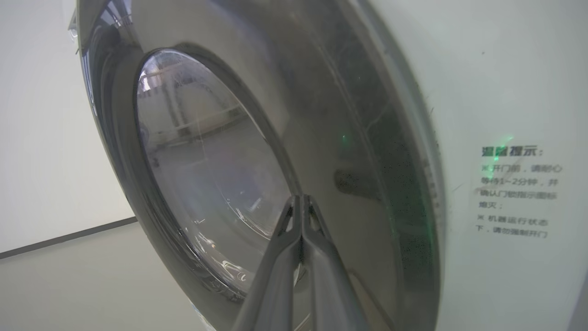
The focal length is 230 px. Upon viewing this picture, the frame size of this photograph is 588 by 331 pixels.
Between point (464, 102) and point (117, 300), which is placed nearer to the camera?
point (464, 102)

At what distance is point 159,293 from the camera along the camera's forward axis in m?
0.764

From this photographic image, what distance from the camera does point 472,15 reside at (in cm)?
8.0

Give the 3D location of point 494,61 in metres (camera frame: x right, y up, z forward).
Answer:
(0.075, 0.038, 0.081)

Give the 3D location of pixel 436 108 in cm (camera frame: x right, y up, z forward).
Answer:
(6.3, 2.4, 9.7)

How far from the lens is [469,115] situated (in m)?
0.091

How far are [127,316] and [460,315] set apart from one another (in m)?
0.933

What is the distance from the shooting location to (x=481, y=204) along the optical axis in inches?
3.92

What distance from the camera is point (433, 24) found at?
0.087 metres

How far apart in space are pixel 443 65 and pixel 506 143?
0.040 meters

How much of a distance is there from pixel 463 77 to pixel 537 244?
0.079 m

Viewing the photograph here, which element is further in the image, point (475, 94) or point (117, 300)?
point (117, 300)

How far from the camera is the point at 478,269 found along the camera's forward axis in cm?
11.0

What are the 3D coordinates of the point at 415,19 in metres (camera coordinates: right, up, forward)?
(0.050, 0.058, 0.090)

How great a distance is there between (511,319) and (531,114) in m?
0.106

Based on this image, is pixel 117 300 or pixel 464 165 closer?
pixel 464 165

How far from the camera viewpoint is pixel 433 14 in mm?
86

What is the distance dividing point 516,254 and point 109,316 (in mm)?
1034

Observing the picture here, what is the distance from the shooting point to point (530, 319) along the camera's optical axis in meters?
0.103

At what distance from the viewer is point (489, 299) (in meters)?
0.112

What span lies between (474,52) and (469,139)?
35 millimetres
